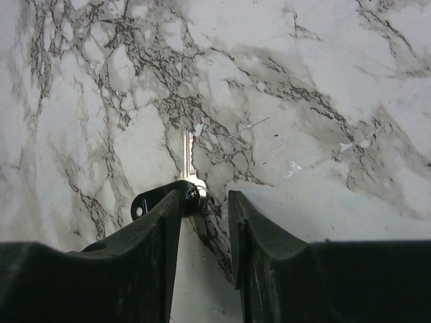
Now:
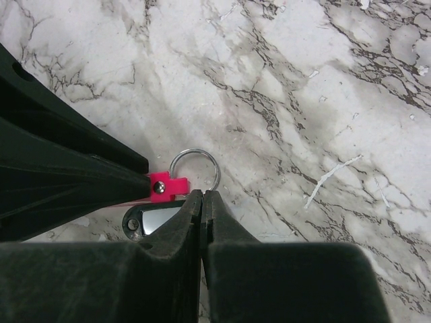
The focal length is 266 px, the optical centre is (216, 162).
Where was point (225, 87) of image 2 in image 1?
[77, 190]
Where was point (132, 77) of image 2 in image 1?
[19, 162]
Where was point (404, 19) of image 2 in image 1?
[225, 155]
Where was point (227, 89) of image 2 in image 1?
[78, 192]
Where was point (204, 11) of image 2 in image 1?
[78, 110]
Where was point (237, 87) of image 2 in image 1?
[84, 192]
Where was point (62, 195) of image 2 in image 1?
moved
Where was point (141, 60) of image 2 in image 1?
[28, 148]
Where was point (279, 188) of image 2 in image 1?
hidden
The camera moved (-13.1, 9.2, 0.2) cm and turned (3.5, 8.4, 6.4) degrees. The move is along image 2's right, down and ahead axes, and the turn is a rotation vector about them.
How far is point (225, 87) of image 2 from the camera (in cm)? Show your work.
Match in image 1: (77, 190)
Lens distortion: small
Without the rotation = (77, 190) rotated by (-3.5, -8.4, -6.4) degrees = (27, 229)
Disparity in x = 27 - 225 = -198 px
Pixels from centre = 27 - 216 = -189 px
Depth = (focal length * move right - pixels from centre * move ahead) / disparity = (266 * (-13.1) - (-189) * 0.2) / (-198) = (-3484.6 - (-37.8)) / (-198) = -3446.8 / (-198) = 17.4 cm
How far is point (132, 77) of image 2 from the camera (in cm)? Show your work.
Match in image 1: (19, 162)
Lens distortion: small
Without the rotation = (19, 162) rotated by (-3.5, -8.4, -6.4) degrees = (-48, 207)
Disparity in x = -48 - 132 = -180 px
Pixels from centre = -48 - 216 = -264 px
Depth = (focal length * move right - pixels from centre * move ahead) / disparity = (266 * (-13.1) - (-264) * 0.2) / (-180) = (-3484.6 - (-52.8)) / (-180) = -3431.8 / (-180) = 19.1 cm
